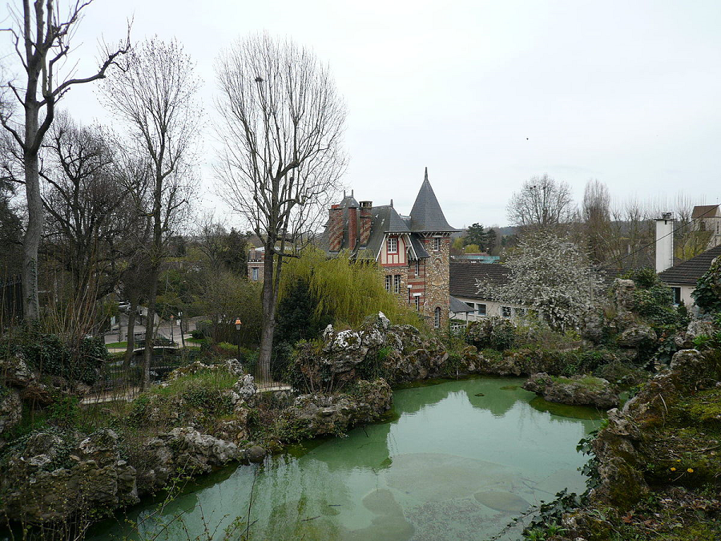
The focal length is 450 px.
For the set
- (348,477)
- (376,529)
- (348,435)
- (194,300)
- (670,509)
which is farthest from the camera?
(194,300)

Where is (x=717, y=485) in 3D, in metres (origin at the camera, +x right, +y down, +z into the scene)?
(3.86, 2.32, 4.89)

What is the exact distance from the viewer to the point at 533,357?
53.9ft

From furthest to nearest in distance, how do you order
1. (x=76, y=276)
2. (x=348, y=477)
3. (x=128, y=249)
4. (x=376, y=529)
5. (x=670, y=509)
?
(x=128, y=249)
(x=76, y=276)
(x=348, y=477)
(x=376, y=529)
(x=670, y=509)

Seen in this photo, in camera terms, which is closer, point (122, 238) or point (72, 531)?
point (72, 531)

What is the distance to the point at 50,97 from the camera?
32.3 feet

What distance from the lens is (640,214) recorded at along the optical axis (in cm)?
3500

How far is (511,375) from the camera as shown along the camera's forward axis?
54.4ft

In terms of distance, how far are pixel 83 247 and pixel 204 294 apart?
9084 mm

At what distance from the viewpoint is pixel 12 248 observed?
50.0ft

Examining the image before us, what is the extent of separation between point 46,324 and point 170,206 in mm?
6371

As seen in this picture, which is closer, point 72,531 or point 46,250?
point 72,531

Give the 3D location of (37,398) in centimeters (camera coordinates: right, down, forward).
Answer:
(-598, 237, 838)

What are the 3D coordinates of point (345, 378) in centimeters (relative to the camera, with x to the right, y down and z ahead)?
(-44, 322, 1348)

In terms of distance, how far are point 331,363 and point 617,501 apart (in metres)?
9.24

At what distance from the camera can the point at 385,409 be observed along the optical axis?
41.9ft

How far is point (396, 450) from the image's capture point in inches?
404

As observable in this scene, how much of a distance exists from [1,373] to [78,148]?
10.9 metres

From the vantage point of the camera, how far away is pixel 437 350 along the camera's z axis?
16.6 meters

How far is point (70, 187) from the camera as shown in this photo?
16.2 metres

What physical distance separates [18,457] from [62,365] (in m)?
1.66

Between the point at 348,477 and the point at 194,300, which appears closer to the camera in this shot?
the point at 348,477

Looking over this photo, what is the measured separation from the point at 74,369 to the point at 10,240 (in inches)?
286
